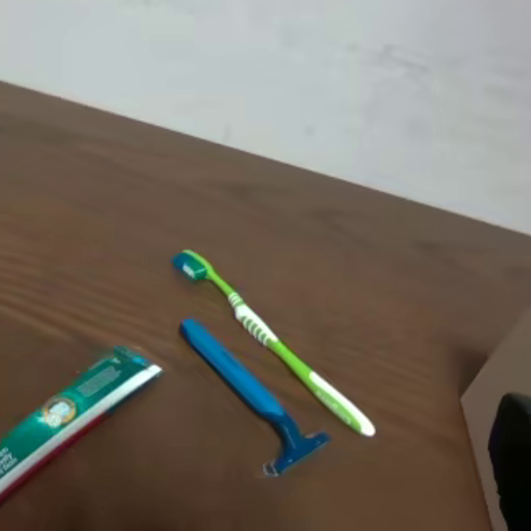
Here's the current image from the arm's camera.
**Question:** For a narrow frame that holds only half the photo, left or right, which half should go in so the teal toothpaste tube is excluded?
**Answer:** right

**Question:** Suppose a calibration error shifted a marker from the long blue handle to the teal toothpaste tube. In which direction is the shift, left or right?
**Answer:** left

